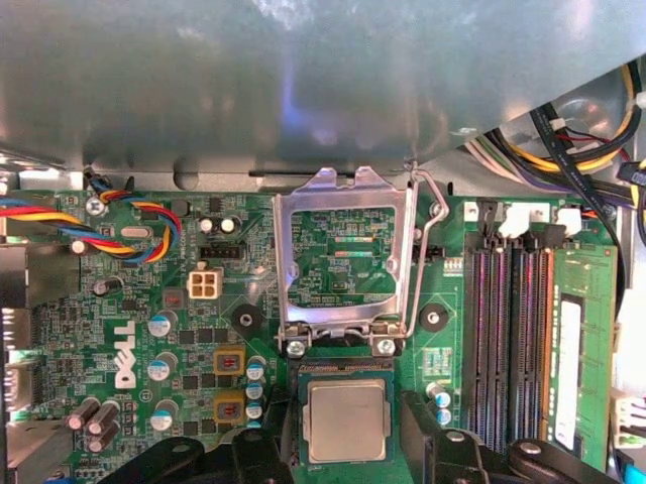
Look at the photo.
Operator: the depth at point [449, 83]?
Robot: 6.2 cm
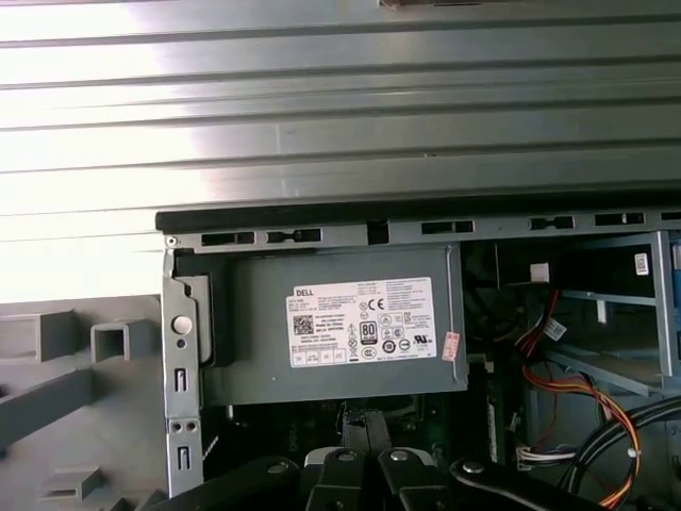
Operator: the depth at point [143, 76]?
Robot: 38.3 cm
